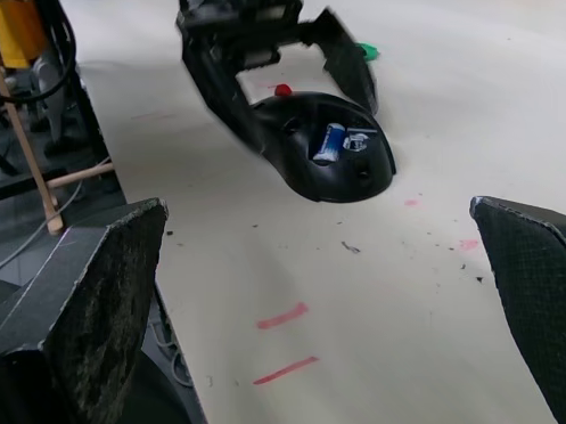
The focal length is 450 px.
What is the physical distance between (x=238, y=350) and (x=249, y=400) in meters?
0.020

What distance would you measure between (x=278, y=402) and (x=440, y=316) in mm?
68

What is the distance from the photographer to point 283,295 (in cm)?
18.4

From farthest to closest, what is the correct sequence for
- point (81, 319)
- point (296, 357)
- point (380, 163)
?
point (380, 163) → point (296, 357) → point (81, 319)

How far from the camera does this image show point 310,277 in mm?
192

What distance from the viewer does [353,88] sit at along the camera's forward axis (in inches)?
10.49

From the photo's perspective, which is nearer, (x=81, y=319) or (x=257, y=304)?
(x=81, y=319)

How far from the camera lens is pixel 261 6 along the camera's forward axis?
0.234 m

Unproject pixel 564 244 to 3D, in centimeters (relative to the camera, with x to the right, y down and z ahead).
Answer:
(4.5, 0.5, 7.2)

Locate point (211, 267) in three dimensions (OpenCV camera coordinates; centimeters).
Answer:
(-3.2, 2.4, 19.8)

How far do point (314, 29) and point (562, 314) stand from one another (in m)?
0.237

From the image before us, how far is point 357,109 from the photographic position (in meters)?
0.234

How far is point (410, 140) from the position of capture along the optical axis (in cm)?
26.9

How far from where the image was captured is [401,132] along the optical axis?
27.7 cm

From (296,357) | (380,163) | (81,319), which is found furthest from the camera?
(380,163)

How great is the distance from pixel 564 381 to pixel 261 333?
0.367ft

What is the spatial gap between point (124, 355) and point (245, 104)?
17.6 centimetres

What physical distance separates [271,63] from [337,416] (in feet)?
0.677

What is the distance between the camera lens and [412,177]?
24.1 centimetres

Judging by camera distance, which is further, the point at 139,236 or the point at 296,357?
the point at 296,357

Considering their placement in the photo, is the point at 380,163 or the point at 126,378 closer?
the point at 126,378

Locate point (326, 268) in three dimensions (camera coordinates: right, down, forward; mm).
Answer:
(19, 24, 195)

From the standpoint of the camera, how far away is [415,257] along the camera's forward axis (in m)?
0.194
